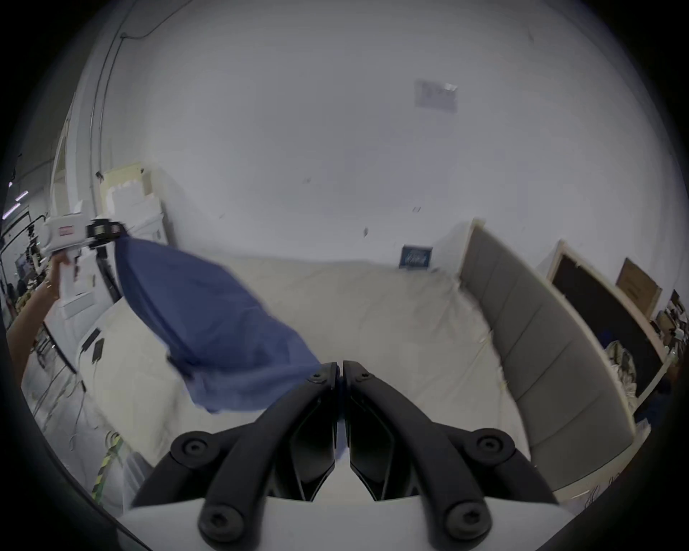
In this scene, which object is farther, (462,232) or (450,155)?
(462,232)

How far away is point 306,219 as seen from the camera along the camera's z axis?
114.6cm

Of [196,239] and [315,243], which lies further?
[196,239]

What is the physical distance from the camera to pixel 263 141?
941 millimetres

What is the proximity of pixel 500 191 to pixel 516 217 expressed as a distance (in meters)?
0.20

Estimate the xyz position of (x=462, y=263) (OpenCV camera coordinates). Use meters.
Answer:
(0.662, -0.071, 1.032)

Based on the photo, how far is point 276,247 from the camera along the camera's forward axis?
126.2cm

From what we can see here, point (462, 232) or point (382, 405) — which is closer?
point (382, 405)

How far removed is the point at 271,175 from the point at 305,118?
0.38m

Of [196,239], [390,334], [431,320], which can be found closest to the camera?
[390,334]

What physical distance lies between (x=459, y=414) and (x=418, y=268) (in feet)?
2.87

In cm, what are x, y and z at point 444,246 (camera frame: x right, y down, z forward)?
(58.3, -17.4, 109.3)

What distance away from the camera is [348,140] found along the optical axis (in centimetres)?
89.7

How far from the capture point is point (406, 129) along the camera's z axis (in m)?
0.82

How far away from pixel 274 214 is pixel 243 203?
238mm

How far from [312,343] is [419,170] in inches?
37.56

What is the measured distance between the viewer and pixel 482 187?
2.908 feet

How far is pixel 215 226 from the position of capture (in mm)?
1253

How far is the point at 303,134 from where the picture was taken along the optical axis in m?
0.91

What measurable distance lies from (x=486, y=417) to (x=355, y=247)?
3.382 ft

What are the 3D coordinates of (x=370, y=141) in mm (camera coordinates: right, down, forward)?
(132, -680, 886)

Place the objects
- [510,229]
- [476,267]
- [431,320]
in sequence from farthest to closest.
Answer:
[510,229], [476,267], [431,320]

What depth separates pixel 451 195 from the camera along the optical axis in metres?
0.95
